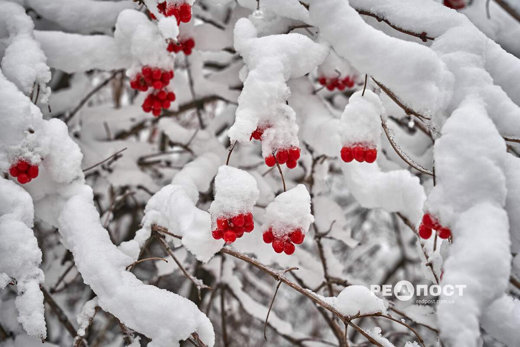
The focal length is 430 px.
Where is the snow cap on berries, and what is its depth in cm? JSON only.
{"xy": [361, 119], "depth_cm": 30.0}
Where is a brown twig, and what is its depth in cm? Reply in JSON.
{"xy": [397, 28], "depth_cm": 32.4}
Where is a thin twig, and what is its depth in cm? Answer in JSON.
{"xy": [273, 302], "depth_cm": 30.8}
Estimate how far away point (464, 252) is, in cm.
23.3
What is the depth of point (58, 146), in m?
0.363
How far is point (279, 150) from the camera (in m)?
0.298
